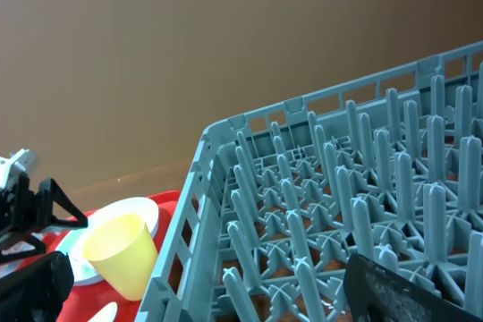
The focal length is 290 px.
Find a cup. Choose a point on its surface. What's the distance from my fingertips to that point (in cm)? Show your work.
Where the fingertips would meet: pixel (205, 266), depth ≈ 9.5 cm
Cup: pixel (123, 249), depth ≈ 29.8 cm
Forward = object depth − fingertip depth = 29.8 − 9.5 = 20.3 cm
Right of the fingertips ≈ -8.4 cm
Down from the fingertips ≈ 5.8 cm
Total distance = √(forward² + right² + down²) = √(20.3² + (-8.4)² + 5.8²) = 22.7 cm
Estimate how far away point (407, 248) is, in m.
0.26
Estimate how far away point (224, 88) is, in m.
0.59
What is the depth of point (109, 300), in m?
0.36
